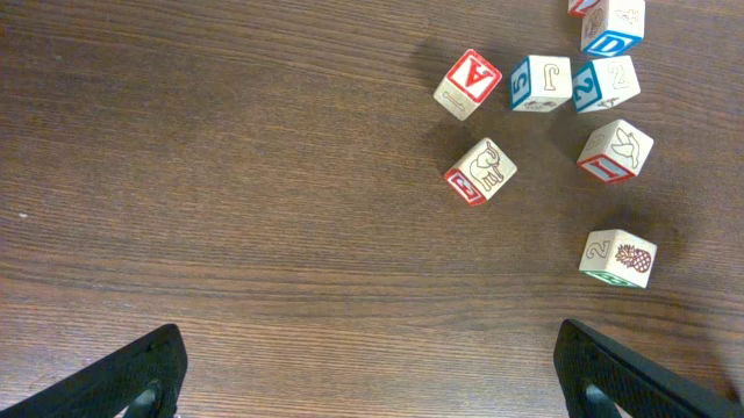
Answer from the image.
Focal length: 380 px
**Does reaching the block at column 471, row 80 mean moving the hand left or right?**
right

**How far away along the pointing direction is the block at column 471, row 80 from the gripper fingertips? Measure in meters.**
0.194 m

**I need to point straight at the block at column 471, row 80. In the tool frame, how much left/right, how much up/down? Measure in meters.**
right: 0.066 m, up: 0.039 m

